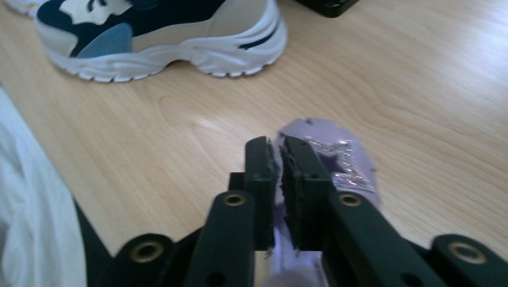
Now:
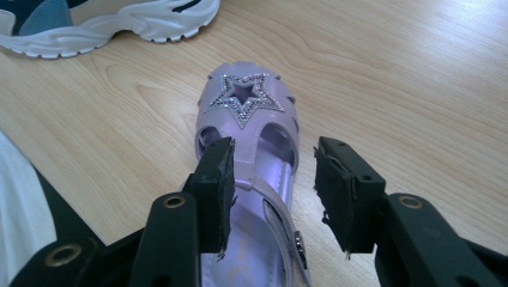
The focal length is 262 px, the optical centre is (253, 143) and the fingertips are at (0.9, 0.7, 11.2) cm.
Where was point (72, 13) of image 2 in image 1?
[134, 41]
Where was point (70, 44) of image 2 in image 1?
[125, 70]
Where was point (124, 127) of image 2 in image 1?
[175, 170]
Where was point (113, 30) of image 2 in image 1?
[170, 59]
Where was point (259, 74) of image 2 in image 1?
[344, 143]
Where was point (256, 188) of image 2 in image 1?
out of view
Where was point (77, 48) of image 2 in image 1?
[131, 74]
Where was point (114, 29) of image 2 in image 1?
[172, 58]
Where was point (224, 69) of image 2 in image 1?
[301, 129]
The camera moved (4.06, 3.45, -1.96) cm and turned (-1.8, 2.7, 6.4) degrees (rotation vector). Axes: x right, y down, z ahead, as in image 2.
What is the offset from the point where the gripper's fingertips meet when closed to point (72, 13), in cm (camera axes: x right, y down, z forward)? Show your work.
Match in image 1: (134, 41)
Lens distortion: small
Corrected for the turn = (134, 41) rotated by (1.8, -2.7, -6.4) degrees = (106, 44)
Parallax in x = 106 - 72 = 34 px
Pixels from centre = 106 - 253 = -147 px
Depth = (focal length * move right - pixels from centre * move ahead) / parallax = (262 * 4.06 - (-147) * (-1.96)) / 34 = (1063.72 - 288.12) / 34 = 775.6 / 34 = 22.8 cm
Right of the camera: about -16.0 cm
Down from the camera: about -11.5 cm
Offset = (right, down, depth) - fingertips = (-16.0, -11.5, 22.8) - (0.9, 0.7, 11.2) = (-16.9, -12.2, 11.6) cm
Would closing now pinch that exact spot? no
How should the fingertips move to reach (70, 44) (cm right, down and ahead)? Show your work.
Match in image 1: (125, 70)
Lens distortion: small
Corrected for the turn = (125, 70) rotated by (1.8, -2.7, -6.4) degrees = (100, 75)
Parallax in y = 75 - 44 = 31 px
Pixels from centre = 75 - 143 = -68 px
Depth = (focal length * move down - pixels from centre * move ahead) / parallax = (262 * 3.45 - (-68) * (-1.96)) / 31 = (903.9 - 133.28) / 31 = 770.62 / 31 = 24.9 cm
Right of the camera: about -17.7 cm
Down from the camera: about -9.5 cm
Offset = (right, down, depth) - fingertips = (-17.7, -9.5, 24.9) - (0.9, 0.7, 11.2) = (-18.6, -10.2, 13.7) cm
Would closing now pinch that exact spot? no
